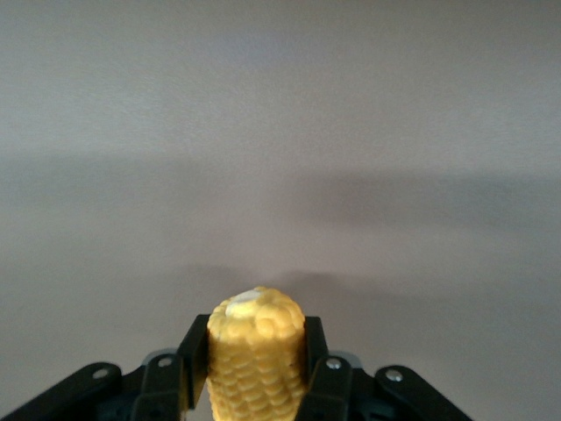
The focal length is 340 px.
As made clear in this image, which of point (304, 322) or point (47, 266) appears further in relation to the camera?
point (47, 266)

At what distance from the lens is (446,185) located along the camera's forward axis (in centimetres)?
18.3

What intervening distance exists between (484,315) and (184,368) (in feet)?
0.555

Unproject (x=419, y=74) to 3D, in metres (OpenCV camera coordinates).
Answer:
(0.071, -0.072, 0.175)

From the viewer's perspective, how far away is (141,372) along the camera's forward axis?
11.6 centimetres

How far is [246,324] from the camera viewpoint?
13.1cm

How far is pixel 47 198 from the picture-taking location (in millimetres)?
202

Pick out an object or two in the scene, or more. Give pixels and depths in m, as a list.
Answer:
- corn (256, 378): 0.129 m

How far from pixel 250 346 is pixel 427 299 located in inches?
4.58

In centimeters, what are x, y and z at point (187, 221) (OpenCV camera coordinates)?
(-5.6, 0.6, 19.8)

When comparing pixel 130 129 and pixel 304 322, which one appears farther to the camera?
pixel 130 129

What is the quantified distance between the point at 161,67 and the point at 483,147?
179 millimetres

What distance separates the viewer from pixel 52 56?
0.188 m

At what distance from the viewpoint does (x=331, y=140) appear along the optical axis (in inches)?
7.25

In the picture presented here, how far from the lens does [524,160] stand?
178 mm

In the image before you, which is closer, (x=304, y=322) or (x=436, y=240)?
(x=304, y=322)

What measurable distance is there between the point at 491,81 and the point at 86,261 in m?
0.251

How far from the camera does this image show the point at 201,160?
0.628ft
